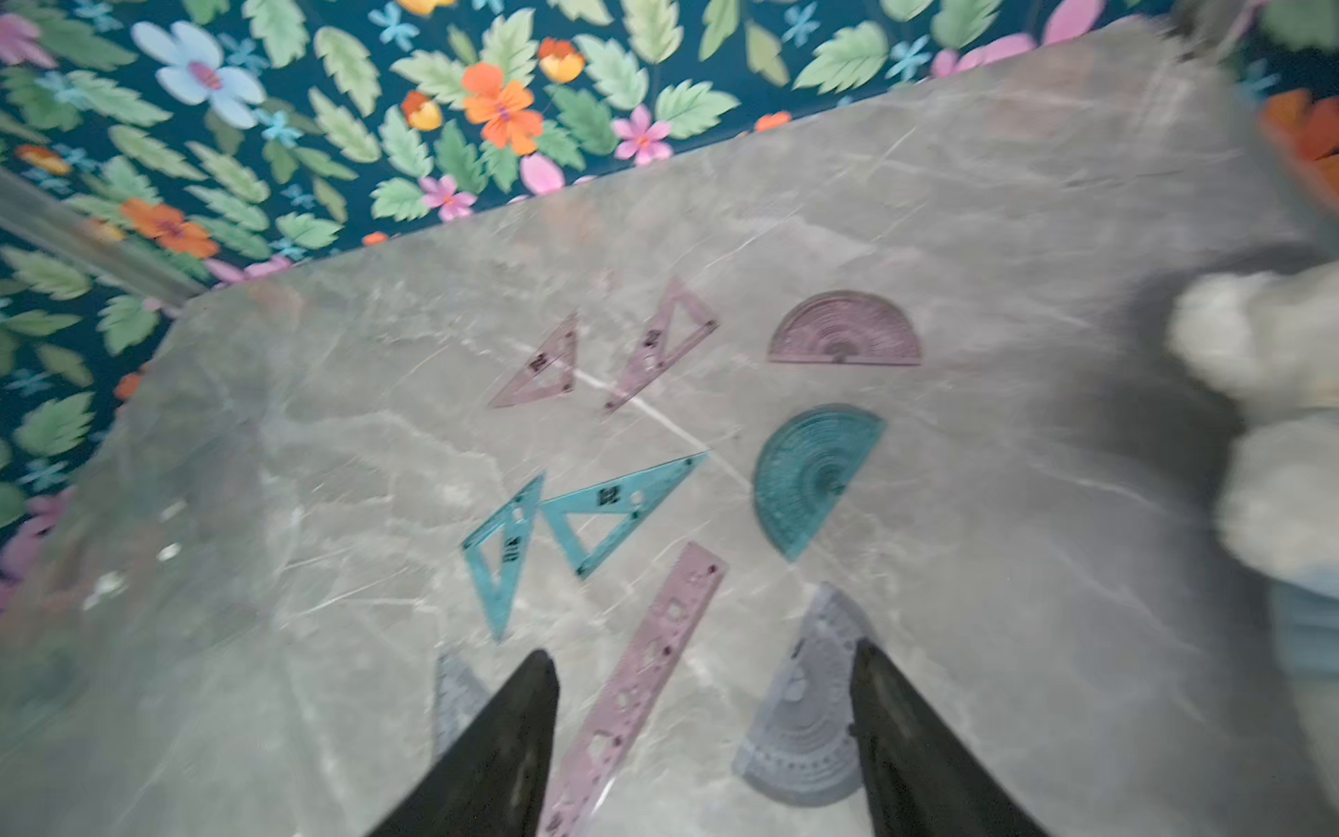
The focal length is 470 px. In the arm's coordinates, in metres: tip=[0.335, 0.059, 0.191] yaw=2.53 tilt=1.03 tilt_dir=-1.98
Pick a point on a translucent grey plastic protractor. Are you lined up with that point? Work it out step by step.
Translucent grey plastic protractor: at (804, 731)
Spot straight below the gripper: (800, 694)
Gap right in the picture ≈ 0.001 m
Gap up in the picture ≈ -0.015 m
Picture right, in the arm's axes = (cos(yaw), sin(yaw)) = (cos(2.53), sin(2.53)) = (-0.819, 0.574)
Picture up, in the arm's axes = (-sin(yaw), cos(yaw)) = (-0.574, -0.819)
Move = gap right × picture right + gap up × picture up = 0.001 × (-0.819, 0.574) + (-0.015) × (-0.574, -0.819) = (0.008, 0.013) m
Target = tip + move = (0.335, 0.059) + (0.008, 0.013) = (0.343, 0.072) m
Length of the move = √(0.008² + 0.013²) = 0.015 m
Lined up (within 0.02 m)? 0.015 < 0.02, so yes
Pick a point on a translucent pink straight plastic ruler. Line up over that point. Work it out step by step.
Translucent pink straight plastic ruler: at (637, 689)
Spot straight below the gripper: (800, 694)
Gap right in the picture ≈ -0.092 m
Gap up in the picture ≈ 0.002 m
Picture right, in the arm's axes = (cos(yaw), sin(yaw)) = (cos(2.53), sin(2.53)) = (-0.819, 0.574)
Picture up, in the arm's axes = (-sin(yaw), cos(yaw)) = (-0.574, -0.819)
Move = gap right × picture right + gap up × picture up = -0.092 × (-0.819, 0.574) + 0.002 × (-0.574, -0.819) = (0.074, -0.054) m
Target = tip + move = (0.335, 0.059) + (0.074, -0.054) = (0.409, 0.005) m
Length of the move = √(0.074² + (-0.054)²) = 0.092 m
Lined up to begin with (within 0.02 m)? 0.092 ≥ 0.02, so no
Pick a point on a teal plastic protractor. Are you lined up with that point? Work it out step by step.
Teal plastic protractor: at (811, 471)
Spot straight below the gripper: (800, 694)
Gap right in the picture ≈ 0.020 m
Gap up in the picture ≈ 0.113 m
Picture right, in the arm's axes = (cos(yaw), sin(yaw)) = (cos(2.53), sin(2.53)) = (-0.819, 0.574)
Picture up, in the arm's axes = (-sin(yaw), cos(yaw)) = (-0.574, -0.819)
Move = gap right × picture right + gap up × picture up = 0.020 × (-0.819, 0.574) + 0.113 × (-0.574, -0.819) = (-0.081, -0.081) m
Target = tip + move = (0.335, 0.059) + (-0.081, -0.081) = (0.254, -0.022) m
Length of the move = √((-0.081)² + (-0.081)²) = 0.115 m
Lined up (within 0.02 m)? 0.115 ≥ 0.02, so no
